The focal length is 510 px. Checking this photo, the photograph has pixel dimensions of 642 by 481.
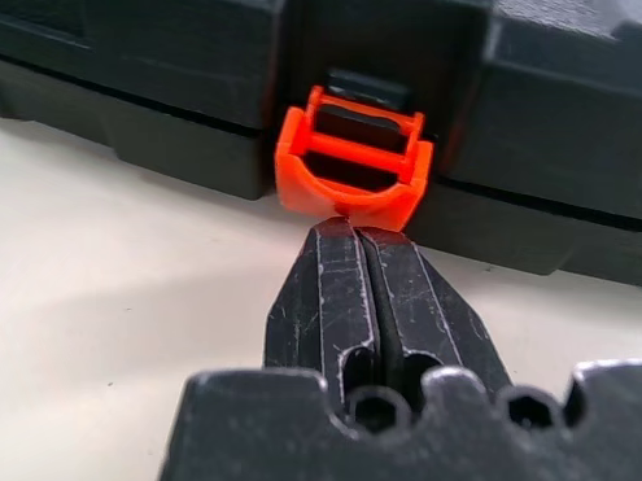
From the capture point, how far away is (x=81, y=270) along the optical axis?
0.12 metres

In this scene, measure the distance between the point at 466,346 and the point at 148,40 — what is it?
0.251ft

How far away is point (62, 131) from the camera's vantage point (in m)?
0.14

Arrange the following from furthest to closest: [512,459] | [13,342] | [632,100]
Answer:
1. [13,342]
2. [632,100]
3. [512,459]

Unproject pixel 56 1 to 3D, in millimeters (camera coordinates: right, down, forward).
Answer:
(-50, -45, 94)

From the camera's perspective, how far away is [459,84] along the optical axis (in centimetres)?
9.0

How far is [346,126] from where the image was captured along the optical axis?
9.6cm

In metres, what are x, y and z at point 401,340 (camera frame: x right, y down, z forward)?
(0.010, 0.012, 0.062)

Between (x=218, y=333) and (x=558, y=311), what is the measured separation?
0.08 meters

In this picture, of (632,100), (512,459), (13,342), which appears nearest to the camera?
(512,459)

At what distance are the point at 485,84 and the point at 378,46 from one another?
2.0cm

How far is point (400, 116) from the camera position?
0.10 metres

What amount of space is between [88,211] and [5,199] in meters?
0.02

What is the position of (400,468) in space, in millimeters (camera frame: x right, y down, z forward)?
(6, 18, 42)

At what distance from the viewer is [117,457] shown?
0.314 feet

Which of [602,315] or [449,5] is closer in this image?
[449,5]

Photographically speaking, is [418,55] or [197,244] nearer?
[418,55]

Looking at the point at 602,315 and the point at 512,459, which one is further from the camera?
the point at 602,315

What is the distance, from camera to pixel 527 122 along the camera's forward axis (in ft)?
0.29

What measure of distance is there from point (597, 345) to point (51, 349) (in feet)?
0.39

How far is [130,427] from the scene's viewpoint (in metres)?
0.10

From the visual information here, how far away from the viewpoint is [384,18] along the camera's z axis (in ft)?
0.29
